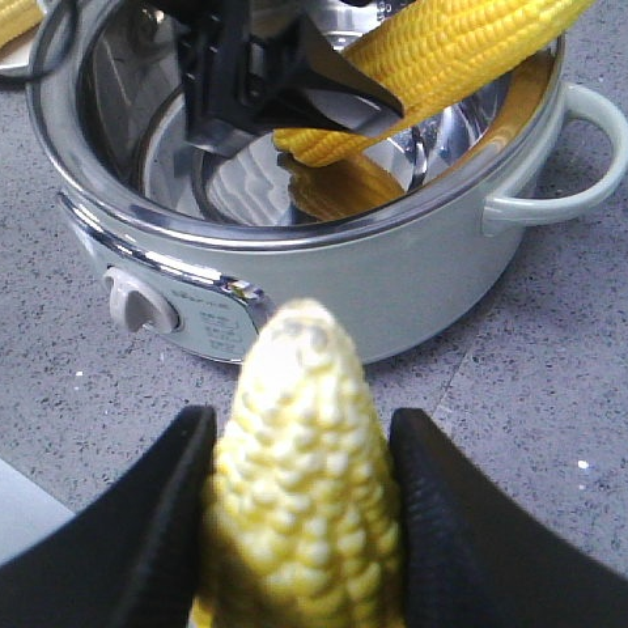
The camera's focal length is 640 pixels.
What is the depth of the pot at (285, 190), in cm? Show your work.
Actual span: about 20.5 cm
Edges: (57, 170), (575, 216)
Apparent span = sqrt((575 - 57)^2 + (216 - 170)^2) = 520 px
Distance = focal length * actual span / apparent span = 640 * 20.5 / 520 = 25.2 cm
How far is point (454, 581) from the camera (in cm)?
7.9
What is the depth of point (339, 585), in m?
0.090
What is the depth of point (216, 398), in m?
0.351
